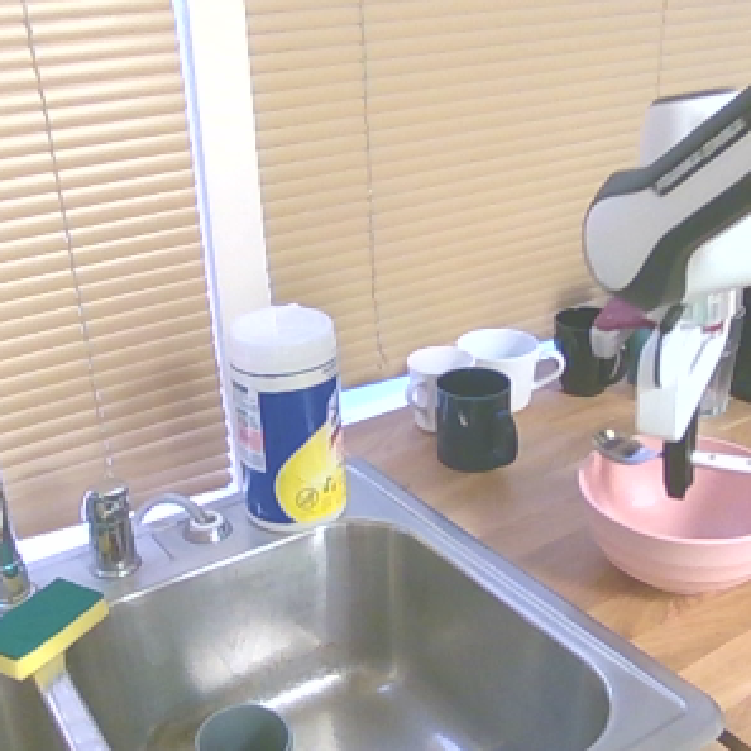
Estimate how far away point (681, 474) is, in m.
0.884
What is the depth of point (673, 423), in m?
0.772
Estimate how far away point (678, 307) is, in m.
0.790
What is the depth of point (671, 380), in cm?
76.3
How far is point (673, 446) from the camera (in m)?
0.871
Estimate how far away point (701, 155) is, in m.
0.593
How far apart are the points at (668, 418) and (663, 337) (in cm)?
6.3
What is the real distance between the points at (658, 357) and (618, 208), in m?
0.142
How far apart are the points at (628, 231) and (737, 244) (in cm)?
7.3
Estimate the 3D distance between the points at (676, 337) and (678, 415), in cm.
6.1
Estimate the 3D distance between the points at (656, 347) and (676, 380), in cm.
3.2
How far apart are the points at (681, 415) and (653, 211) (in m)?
0.202
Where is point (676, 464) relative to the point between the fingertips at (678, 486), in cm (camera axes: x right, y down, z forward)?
-1.0, -2.2, -2.2
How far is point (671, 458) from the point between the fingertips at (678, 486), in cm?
3.8
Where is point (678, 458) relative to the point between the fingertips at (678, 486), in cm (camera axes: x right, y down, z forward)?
-0.9, -2.7, -2.6
